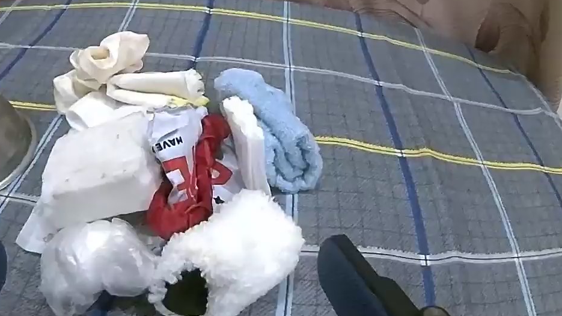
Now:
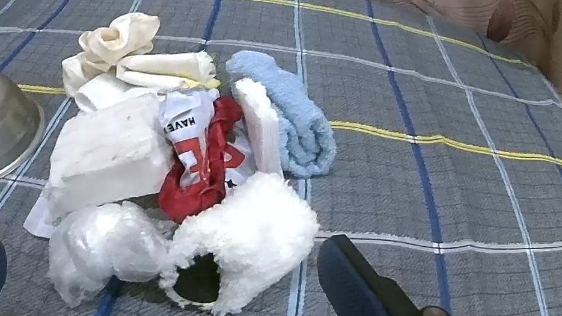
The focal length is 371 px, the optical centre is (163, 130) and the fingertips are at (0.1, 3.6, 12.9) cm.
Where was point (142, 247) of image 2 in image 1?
[130, 263]
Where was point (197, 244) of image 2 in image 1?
[184, 260]
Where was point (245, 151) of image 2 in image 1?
[233, 168]
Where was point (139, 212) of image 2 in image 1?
[128, 229]
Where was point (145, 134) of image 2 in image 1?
[133, 153]
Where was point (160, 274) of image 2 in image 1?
[148, 289]
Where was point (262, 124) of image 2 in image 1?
[249, 143]
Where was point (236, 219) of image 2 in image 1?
[222, 235]
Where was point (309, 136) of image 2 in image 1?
[295, 152]
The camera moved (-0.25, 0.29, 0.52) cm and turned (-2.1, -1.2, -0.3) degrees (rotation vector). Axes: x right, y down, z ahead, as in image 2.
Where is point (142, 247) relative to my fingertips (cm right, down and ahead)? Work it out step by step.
Match in image 1: (130, 263)
Lens distortion: small
With the camera's turn undone = (130, 263) rotated by (2.1, 1.2, 0.3) degrees = (138, 247)
Shift in x = 138 − 142 = -4 px, too small to triangulate
Depth ≈ 17.0 cm
Right of the camera = (x − centre x) × depth ÷ focal length = (142 − 163) × 17.0 ÷ 371 = -1.0 cm
Down from the camera = (y − centre y) × depth ÷ focal length = (247 − 130) × 17.0 ÷ 371 = 5.4 cm
From the fingertips = (right, down, depth) − fingertips = (-1.0, 5.4, 17.0) − (0.1, 3.6, 12.9) = (-1.1, 1.8, 4.1) cm
Would closing now pinch that exact spot? no
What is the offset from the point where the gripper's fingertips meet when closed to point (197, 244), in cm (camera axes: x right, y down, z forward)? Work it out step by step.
Match in image 1: (184, 260)
Lens distortion: small
With the camera's turn undone = (184, 260) rotated by (2.1, 1.2, 0.3) degrees = (191, 245)
Shift in x = 191 − 197 = -6 px, too small to triangulate
Depth ≈ 16.1 cm
Right of the camera ≈ 1.5 cm
Down from the camera ≈ 5.1 cm
From the fingertips = (right, down, depth) − fingertips = (1.5, 5.1, 16.1) − (0.1, 3.6, 12.9) = (1.4, 1.5, 3.2) cm
Would closing now pinch that exact spot? no
